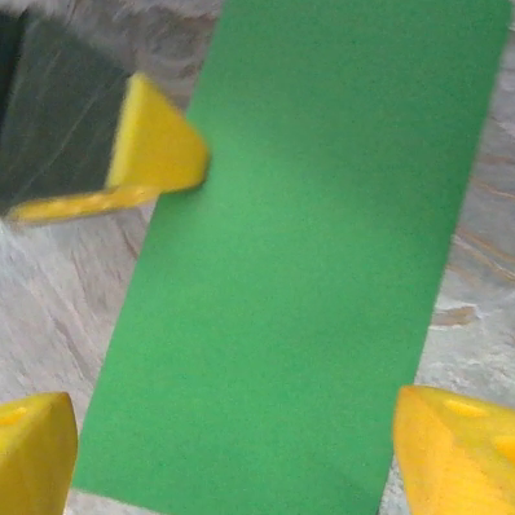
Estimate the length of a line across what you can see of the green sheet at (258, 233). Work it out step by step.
True span ≈ 9.6 cm
Edges: (158, 206), (439, 284)
Span in pixels = √((439 − 158)² + (284 − 206)²) = 292 px
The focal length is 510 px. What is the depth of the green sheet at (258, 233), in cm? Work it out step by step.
Depth = focal length × true span ÷ span in pixels = 510 × 9.6 ÷ 292 = 16.8 cm
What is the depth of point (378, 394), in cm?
16.1
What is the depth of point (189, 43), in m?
0.251
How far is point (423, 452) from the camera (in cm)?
8.1
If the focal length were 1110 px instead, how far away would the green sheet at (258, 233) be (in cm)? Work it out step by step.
Depth = focal length × true span ÷ span in pixels = 1110 × 9.6 ÷ 292 = 36.5 cm
